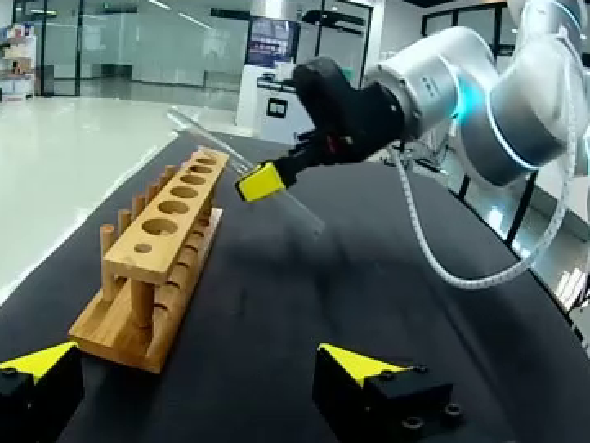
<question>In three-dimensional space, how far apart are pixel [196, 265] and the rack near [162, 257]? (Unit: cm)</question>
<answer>13.3 centimetres</answer>
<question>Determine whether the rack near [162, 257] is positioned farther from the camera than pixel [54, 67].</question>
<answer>no</answer>
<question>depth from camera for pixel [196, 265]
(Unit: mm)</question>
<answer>308 millimetres</answer>
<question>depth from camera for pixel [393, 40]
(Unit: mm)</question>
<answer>4996 millimetres</answer>
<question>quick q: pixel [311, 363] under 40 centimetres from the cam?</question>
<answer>yes</answer>
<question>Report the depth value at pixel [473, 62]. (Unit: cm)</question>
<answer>32.4 centimetres</answer>
